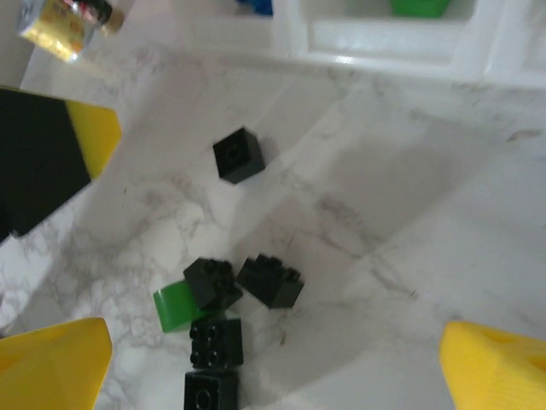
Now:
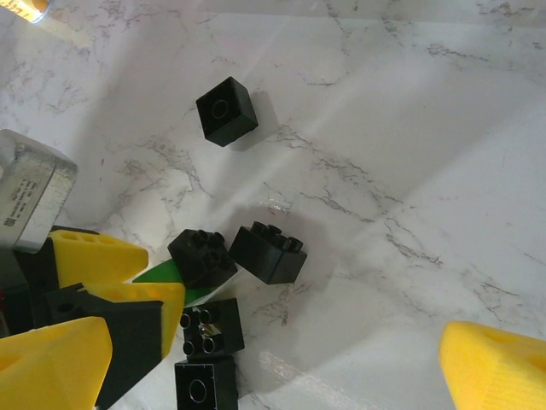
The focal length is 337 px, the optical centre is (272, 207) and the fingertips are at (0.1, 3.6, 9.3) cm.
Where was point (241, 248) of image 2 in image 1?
[246, 275]
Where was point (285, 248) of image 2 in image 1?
[284, 278]
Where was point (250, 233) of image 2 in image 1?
[255, 263]
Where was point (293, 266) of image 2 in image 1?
[291, 293]
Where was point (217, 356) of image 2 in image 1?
[223, 371]
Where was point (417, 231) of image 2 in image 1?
[397, 267]
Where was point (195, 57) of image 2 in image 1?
[212, 104]
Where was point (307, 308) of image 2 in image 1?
[303, 331]
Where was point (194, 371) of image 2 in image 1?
[201, 382]
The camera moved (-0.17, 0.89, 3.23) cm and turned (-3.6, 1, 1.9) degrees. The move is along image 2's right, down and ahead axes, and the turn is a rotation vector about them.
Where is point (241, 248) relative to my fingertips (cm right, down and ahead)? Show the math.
Same point in image 1: (246, 275)
Lens distortion: small
Without the rotation = (246, 275) rotated by (3.6, -1, -1.9) degrees = (242, 254)
Parallax in y = 254 − 248 = 6 px, too small to triangulate
Estimated depth ≈ 18.4 cm
Right of the camera = (x − centre x) × depth / focal length = (241 − 272) × 18.4 / 337 = -1.7 cm
Down from the camera = (y − centre y) × depth / focal length = (248 − 207) × 18.4 / 337 = 2.2 cm
From the fingertips = (right, down, depth) − fingertips = (-1.7, 2.2, 18.4) − (0.1, 3.6, 9.3) = (-1.8, -1.4, 9.1) cm
Between the fingers? no
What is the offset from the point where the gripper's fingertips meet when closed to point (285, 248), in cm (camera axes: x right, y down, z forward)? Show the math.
Same point in image 1: (284, 278)
Lens distortion: small
Without the rotation = (284, 278) rotated by (3.6, -1, -1.9) degrees = (280, 256)
Parallax in y = 256 − 248 = 8 px, too small to triangulate
Estimated depth ≈ 17.9 cm
Right of the camera = (x − centre x) × depth / focal length = (285 − 272) × 17.9 / 337 = 0.7 cm
Down from the camera = (y − centre y) × depth / focal length = (248 − 207) × 17.9 / 337 = 2.2 cm
From the fingertips = (right, down, depth) − fingertips = (0.7, 2.2, 17.9) − (0.1, 3.6, 9.3) = (0.6, -1.4, 8.6) cm
Between the fingers? no
